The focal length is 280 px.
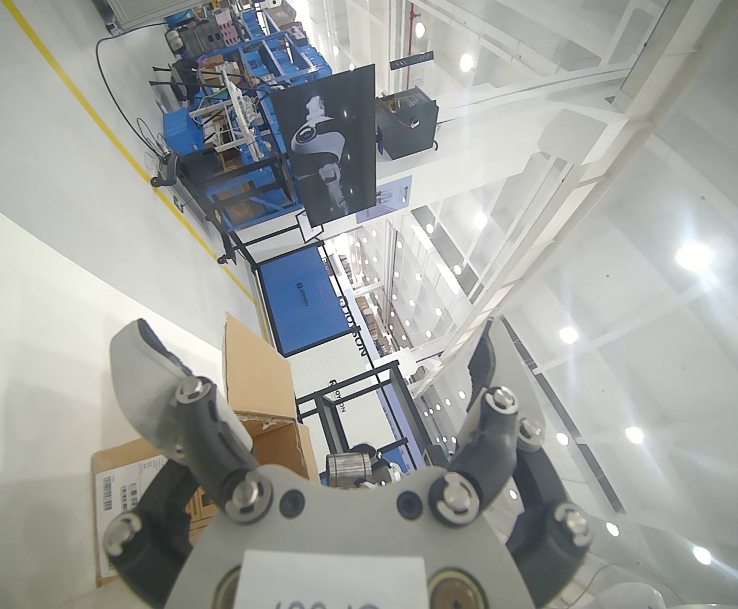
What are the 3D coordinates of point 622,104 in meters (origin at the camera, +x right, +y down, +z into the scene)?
(3.169, -2.404, 2.890)

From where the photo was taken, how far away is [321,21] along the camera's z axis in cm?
472.5

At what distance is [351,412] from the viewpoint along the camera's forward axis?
3163 millimetres

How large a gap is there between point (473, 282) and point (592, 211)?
7.376ft

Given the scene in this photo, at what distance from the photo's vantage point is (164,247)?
187.7cm

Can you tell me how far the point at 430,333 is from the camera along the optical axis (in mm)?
6650

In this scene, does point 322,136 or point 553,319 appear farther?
point 553,319

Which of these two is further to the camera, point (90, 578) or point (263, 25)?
point (263, 25)

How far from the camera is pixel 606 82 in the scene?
2967 mm

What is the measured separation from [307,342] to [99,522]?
3.328 m

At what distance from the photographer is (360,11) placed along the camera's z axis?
14.015 feet

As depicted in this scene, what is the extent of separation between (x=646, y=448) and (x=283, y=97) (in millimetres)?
6444

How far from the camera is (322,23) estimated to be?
476.1cm

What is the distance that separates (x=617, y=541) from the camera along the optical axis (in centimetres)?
399.2

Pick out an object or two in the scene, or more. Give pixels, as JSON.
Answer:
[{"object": "far-off cylinder", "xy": [347, 469]}]

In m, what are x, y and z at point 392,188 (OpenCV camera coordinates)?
(0.516, -1.551, 3.520)

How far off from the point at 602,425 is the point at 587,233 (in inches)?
126.19

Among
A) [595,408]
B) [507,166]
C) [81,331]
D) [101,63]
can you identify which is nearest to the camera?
[81,331]
